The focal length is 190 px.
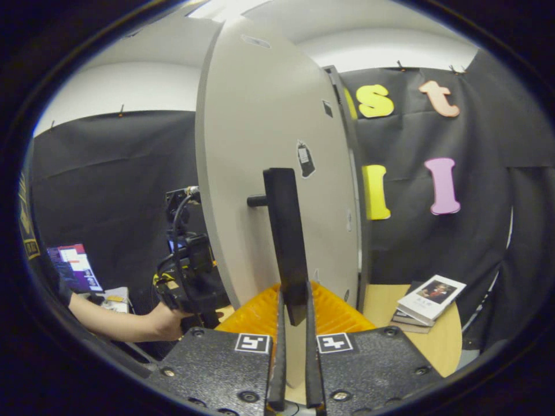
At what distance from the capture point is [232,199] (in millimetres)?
124

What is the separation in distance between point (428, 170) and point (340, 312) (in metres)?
0.891

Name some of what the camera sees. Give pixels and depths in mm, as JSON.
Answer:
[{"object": "black vertical door handle", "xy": [284, 231], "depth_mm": 116}]

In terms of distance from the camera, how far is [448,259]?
579 millimetres

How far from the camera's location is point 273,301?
0.356 ft

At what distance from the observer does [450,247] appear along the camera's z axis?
0.575m

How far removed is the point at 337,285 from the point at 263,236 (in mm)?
235

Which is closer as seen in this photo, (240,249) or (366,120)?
(240,249)

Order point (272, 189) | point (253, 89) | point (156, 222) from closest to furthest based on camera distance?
point (272, 189), point (253, 89), point (156, 222)

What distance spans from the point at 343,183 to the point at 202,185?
0.940 ft

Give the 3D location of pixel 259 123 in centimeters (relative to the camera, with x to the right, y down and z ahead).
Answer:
(-1.7, -8.7, 15.1)

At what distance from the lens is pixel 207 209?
113 millimetres

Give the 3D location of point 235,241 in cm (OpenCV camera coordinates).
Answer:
(-2.9, 2.6, 12.3)

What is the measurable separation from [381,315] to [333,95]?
0.842m

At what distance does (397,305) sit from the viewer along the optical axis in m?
0.535

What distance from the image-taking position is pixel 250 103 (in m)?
0.141

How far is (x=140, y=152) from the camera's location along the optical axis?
0.497 metres

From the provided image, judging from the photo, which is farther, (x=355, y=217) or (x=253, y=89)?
(x=355, y=217)
